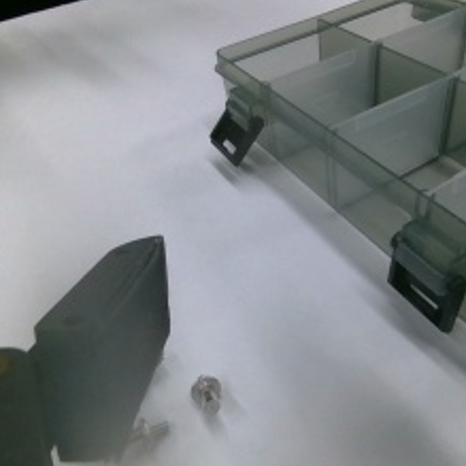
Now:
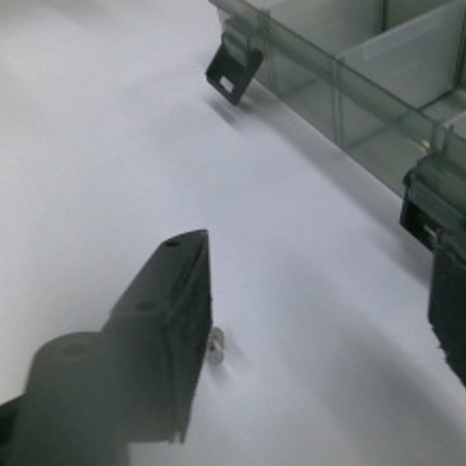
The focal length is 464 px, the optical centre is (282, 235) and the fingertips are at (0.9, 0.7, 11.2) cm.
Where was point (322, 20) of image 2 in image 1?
[319, 91]
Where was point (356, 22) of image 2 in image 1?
[350, 92]
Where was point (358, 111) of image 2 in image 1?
[349, 176]
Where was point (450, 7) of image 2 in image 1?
[434, 85]
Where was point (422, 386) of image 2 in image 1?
[426, 435]
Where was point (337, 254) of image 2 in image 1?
[330, 309]
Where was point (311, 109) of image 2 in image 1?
[307, 171]
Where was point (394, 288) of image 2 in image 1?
[384, 343]
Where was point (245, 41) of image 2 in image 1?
[248, 109]
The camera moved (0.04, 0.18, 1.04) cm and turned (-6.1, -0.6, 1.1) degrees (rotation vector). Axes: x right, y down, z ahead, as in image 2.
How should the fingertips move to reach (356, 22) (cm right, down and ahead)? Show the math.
Same point in image 1: (350, 92)
Lens distortion: small, but the shift is too small to rely on once the turn is undone
Estimated depth ≈ 20.8 cm
Right of the camera = (x − centre x) × depth / focal length = (356 − 282) × 20.8 / 464 = 3.3 cm
Down from the camera = (y − centre y) × depth / focal length = (22 − 235) × 20.8 / 464 = -9.5 cm
Offset = (right, down, depth) − fingertips = (3.3, -9.5, 20.8) − (0.9, 0.7, 11.2) = (2.4, -10.2, 9.6) cm
Between the fingers? no
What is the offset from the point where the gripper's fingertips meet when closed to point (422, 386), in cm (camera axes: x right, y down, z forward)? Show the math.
Same point in image 1: (426, 435)
Lens distortion: small
Without the rotation = (426, 435) rotated by (6.1, 0.6, -1.1) degrees = (429, 377)
Disparity in y = 377 − 386 = -9 px, too small to triangulate
Estimated depth ≈ 12.3 cm
Right of the camera = (x − centre x) × depth / focal length = (422 − 282) × 12.3 / 464 = 3.7 cm
Down from the camera = (y − centre y) × depth / focal length = (386 − 235) × 12.3 / 464 = 4.0 cm
Offset = (right, down, depth) − fingertips = (3.7, 4.0, 12.3) − (0.9, 0.7, 11.2) = (2.8, 3.3, 1.1) cm
Between the fingers? no
